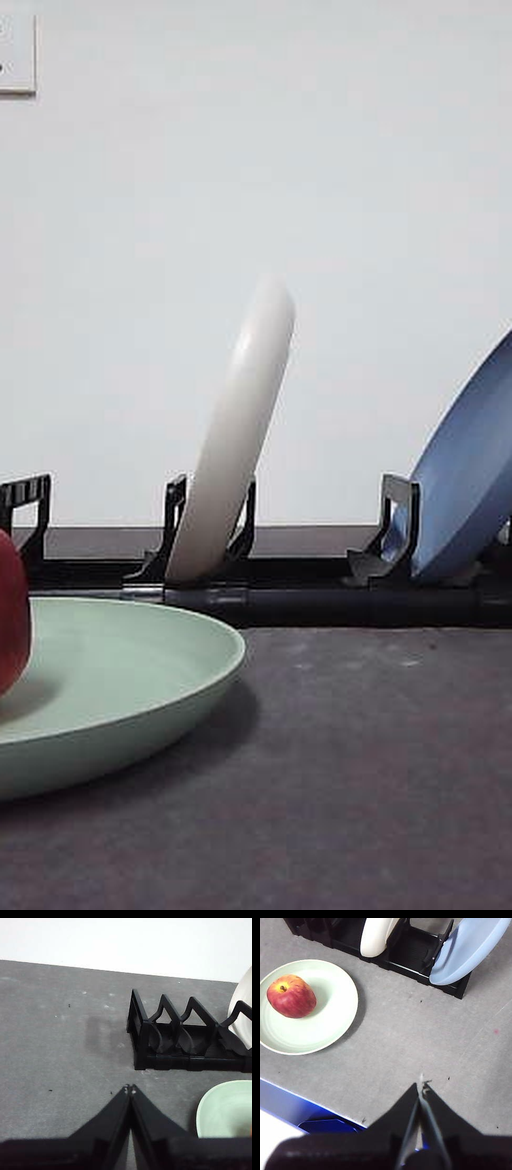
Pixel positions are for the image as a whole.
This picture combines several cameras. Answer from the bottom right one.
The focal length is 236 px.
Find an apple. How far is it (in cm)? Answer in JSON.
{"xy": [292, 996], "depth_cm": 39.8}
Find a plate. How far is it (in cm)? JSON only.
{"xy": [328, 1018], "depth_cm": 45.5}
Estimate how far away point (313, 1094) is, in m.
0.41
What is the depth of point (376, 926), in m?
0.36
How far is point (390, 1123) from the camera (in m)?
0.09
